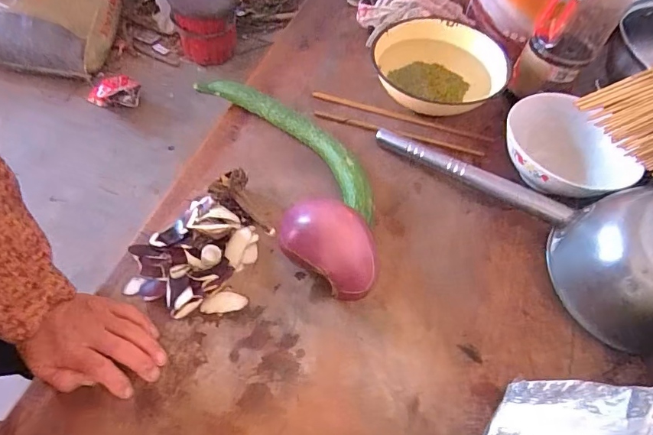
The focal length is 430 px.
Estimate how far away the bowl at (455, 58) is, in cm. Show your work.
Endpoints: (373, 65), (509, 66)
Physical size: about 19.1 cm
Size in pixels = sqrt((509 - 373)^2 + (66 - 65)^2) = 136 px
Distance from the camera = focal length * physical size / size in pixels = 430 * 19.1 / 136 = 60.4 cm
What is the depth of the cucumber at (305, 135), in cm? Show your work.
Endpoints: (198, 82), (373, 218)
Physical size: about 29.4 cm
Size in pixels = sqrt((373 - 198)^2 + (218 - 82)^2) = 222 px
Distance from the camera = focal length * physical size / size in pixels = 430 * 29.4 / 222 = 56.9 cm
